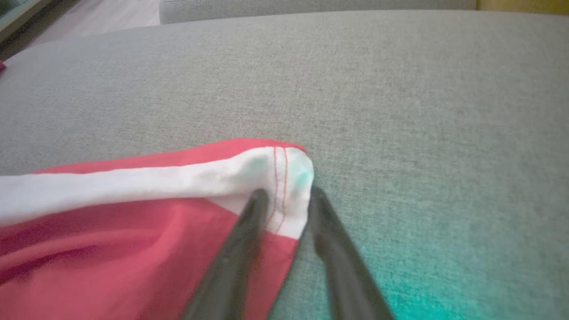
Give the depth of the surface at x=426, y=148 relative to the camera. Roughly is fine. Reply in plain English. The surface at x=426, y=148 sits about 10 cm away.
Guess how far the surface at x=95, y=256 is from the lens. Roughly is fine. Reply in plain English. Somewhere near 9 cm.
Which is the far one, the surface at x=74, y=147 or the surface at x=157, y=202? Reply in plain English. The more distant is the surface at x=74, y=147.
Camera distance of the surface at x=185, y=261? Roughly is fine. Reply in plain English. The camera is 9 cm from the surface at x=185, y=261.
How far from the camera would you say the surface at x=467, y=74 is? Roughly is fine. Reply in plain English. Around 12 cm.
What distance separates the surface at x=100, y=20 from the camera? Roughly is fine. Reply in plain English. Roughly 134 cm.
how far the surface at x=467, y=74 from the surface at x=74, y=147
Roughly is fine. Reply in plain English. roughly 26 cm
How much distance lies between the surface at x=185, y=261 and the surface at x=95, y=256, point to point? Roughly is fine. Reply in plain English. Just about 4 cm.
